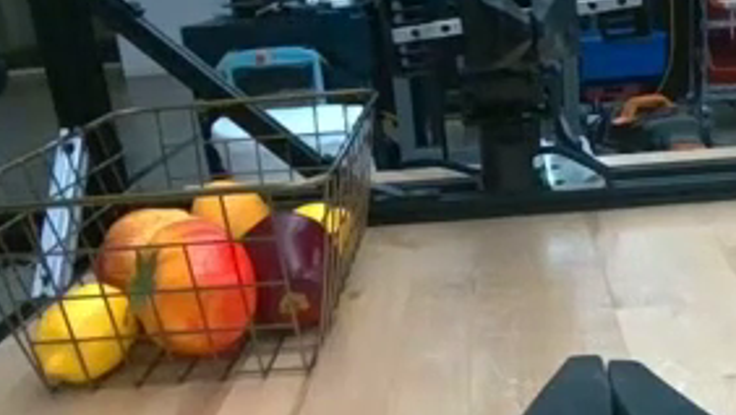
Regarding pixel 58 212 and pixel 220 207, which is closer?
pixel 220 207

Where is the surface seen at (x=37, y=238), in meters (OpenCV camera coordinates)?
(-0.228, 0.024, 0.655)

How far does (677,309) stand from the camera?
1.732ft

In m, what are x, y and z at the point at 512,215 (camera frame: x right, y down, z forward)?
(0.132, 0.007, 0.753)

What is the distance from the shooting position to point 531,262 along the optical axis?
639 millimetres

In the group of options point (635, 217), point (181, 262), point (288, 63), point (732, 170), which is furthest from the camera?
point (288, 63)

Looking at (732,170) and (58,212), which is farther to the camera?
(732,170)

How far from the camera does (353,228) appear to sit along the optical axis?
0.69 m

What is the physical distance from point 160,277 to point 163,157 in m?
0.27

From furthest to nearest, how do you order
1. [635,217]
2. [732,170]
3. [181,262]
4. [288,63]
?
1. [288,63]
2. [732,170]
3. [635,217]
4. [181,262]

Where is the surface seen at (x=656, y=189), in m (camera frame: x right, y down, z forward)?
(0.261, -0.017, 0.734)

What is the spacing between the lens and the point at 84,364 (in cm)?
52.9

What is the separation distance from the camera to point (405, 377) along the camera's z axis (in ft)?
1.62

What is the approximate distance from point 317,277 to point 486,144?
10.33 inches

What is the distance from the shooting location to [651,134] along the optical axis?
204.4 centimetres

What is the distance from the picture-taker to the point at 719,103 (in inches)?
135.05

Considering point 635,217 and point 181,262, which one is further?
point 635,217

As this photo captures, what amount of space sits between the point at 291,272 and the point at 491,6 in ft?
0.71

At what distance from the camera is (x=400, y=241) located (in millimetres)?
724

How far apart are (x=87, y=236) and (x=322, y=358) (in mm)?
293

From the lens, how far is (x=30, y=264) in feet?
2.26

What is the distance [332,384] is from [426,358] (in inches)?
2.27

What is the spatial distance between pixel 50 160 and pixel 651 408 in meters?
0.74
